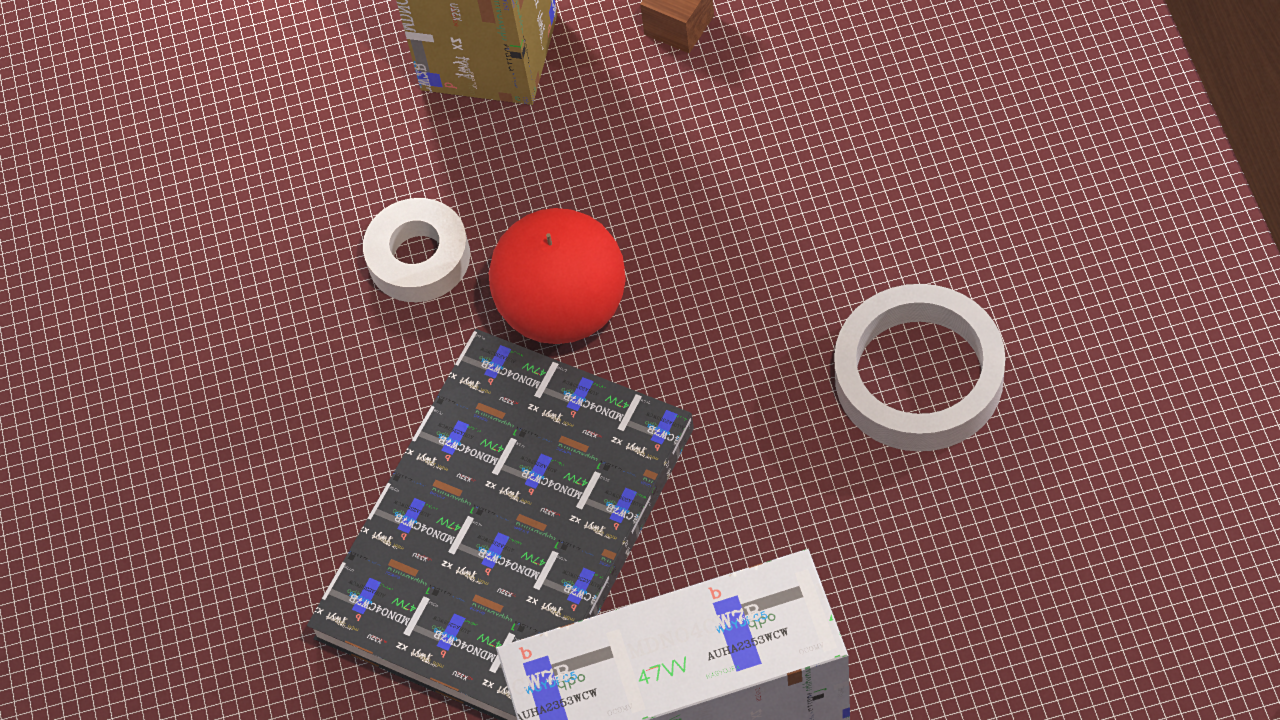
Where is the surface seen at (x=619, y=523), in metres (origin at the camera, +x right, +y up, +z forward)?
(-0.012, -0.096, 1.518)

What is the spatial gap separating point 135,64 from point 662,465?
479 mm

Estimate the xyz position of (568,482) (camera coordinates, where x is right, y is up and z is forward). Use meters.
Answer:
(-0.042, -0.073, 1.533)

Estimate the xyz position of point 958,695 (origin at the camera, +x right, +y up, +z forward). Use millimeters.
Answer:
(181, -191, 1473)

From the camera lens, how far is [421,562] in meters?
1.516

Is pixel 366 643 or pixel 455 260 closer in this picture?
pixel 366 643

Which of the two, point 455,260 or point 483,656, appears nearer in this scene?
point 483,656

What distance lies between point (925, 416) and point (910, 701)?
0.564 feet

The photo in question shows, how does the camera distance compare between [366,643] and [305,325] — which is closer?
[366,643]

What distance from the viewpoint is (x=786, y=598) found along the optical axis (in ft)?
4.207

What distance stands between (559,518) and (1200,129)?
1.583ft

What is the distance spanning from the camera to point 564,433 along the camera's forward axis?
5.082 ft

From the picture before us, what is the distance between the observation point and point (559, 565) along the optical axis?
150.8cm

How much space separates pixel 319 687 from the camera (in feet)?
4.943

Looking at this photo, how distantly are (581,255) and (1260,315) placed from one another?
414mm

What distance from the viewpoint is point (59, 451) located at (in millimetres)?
1595

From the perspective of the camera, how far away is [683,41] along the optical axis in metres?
1.690

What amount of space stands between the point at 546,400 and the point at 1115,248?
366 mm

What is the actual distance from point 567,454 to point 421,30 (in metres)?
0.298

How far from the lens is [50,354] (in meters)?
1.629

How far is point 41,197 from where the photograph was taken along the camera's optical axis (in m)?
1.686
